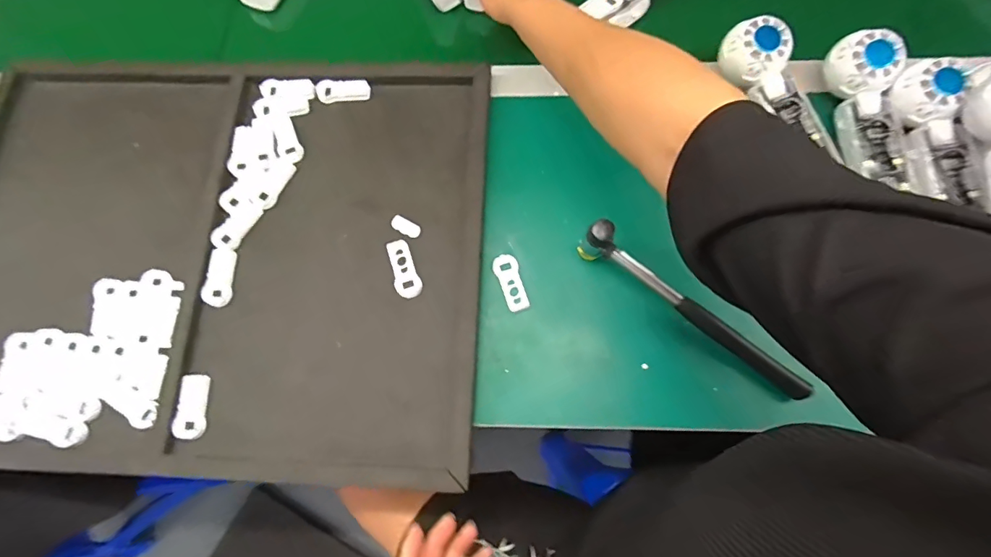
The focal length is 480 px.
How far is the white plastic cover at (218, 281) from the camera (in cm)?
47.6
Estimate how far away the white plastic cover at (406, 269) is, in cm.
46.8
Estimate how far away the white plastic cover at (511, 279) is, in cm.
47.3
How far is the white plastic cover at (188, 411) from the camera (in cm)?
44.2
